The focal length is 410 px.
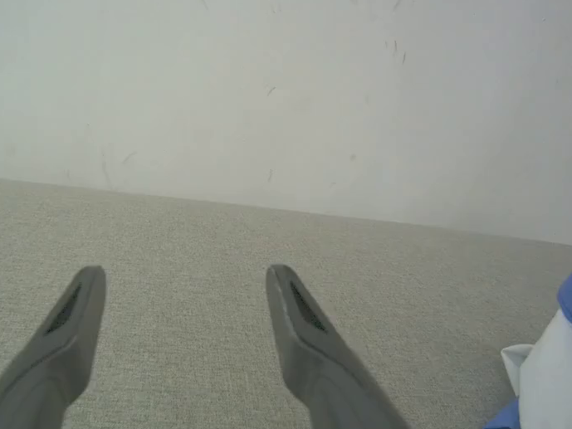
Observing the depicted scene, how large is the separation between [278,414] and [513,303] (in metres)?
0.272

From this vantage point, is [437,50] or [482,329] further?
[437,50]

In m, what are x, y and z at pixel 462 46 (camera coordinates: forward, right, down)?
(0.652, 0.253, -0.246)

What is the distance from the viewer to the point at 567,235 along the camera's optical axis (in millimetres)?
873

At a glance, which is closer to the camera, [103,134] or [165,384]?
[165,384]

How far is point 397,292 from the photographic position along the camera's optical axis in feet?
1.291

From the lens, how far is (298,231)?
46.0 centimetres

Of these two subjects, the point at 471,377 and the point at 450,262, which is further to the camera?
the point at 450,262

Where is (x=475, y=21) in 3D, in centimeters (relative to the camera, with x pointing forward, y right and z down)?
(63.9, 26.5, -27.5)

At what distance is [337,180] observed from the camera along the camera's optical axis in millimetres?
722

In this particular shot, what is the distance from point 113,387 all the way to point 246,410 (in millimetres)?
80

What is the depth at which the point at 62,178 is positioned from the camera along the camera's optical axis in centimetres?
61.4

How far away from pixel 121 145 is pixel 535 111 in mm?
663

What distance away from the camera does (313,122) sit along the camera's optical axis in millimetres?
662

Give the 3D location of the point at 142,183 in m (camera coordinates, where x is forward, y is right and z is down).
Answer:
(0.650, -0.238, -0.051)

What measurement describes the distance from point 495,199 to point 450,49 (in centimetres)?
29.3

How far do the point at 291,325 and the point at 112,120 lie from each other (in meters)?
0.589

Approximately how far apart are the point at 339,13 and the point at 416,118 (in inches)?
8.20

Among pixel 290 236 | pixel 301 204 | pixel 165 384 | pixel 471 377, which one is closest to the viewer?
pixel 165 384

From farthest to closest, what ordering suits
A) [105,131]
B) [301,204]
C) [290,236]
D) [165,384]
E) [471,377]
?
[301,204], [105,131], [290,236], [471,377], [165,384]

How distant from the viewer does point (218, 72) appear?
591 mm

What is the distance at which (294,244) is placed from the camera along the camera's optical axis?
1.421 feet

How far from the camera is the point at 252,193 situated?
70.1 cm
